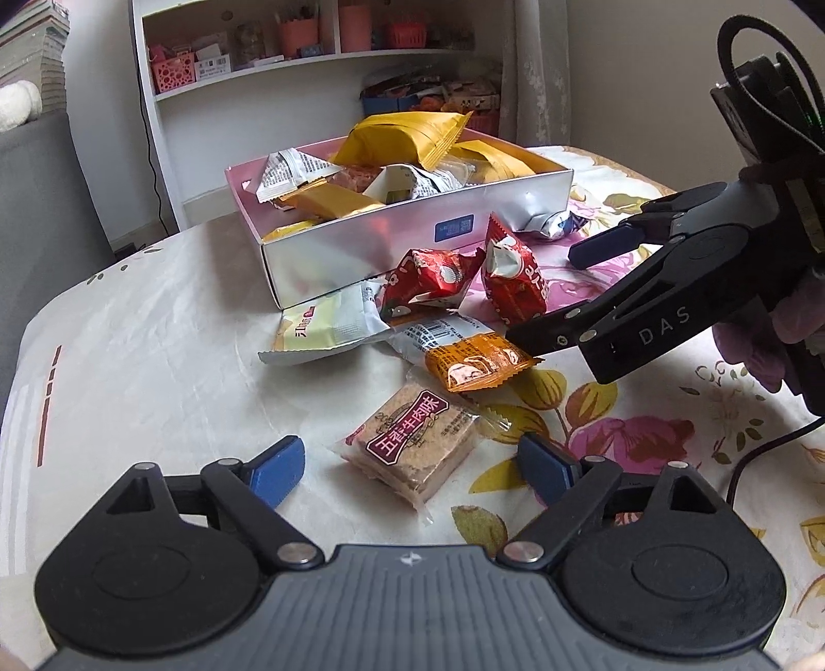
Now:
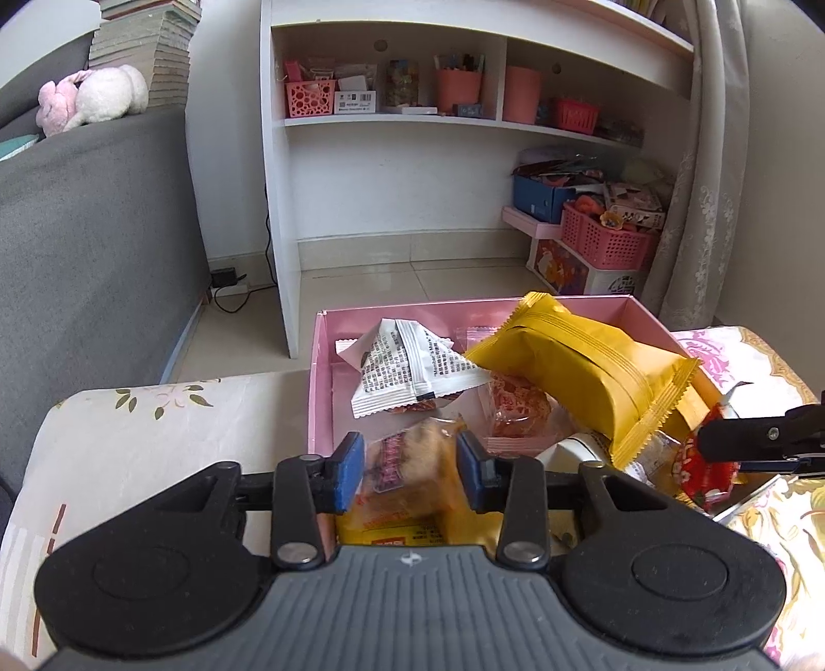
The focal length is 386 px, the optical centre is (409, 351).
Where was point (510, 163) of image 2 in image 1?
[356, 88]
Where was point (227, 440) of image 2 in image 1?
[180, 258]
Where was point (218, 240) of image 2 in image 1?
[115, 222]
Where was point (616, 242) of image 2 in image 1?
hidden
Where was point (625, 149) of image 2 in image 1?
[458, 54]
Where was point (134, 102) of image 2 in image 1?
[32, 109]
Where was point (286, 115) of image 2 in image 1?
[157, 91]
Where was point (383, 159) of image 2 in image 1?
[244, 111]
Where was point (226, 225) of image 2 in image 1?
[118, 205]
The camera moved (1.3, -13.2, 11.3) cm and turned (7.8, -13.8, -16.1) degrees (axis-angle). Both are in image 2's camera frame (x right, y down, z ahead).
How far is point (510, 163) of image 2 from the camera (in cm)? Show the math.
In image 1: (356, 88)
Lens distortion: too large to triangulate
Depth ≈ 101.0 cm
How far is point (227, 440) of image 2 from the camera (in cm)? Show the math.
In image 1: (180, 258)
Lens distortion: too large to triangulate
Depth ≈ 21.2 cm
